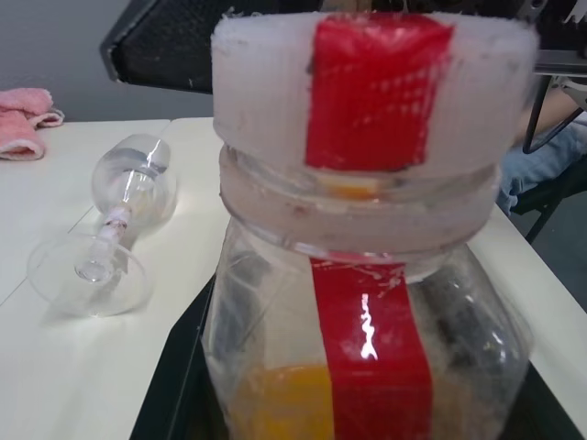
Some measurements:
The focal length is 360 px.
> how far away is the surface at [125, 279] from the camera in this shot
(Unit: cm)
about 26.0 cm
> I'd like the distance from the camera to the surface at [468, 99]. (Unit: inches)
about 2.4 in
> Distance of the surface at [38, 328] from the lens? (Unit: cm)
about 25.0 cm
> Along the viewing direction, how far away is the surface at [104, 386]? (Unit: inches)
about 8.5 in
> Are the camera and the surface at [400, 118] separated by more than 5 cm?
yes
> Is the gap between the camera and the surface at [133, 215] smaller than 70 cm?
yes
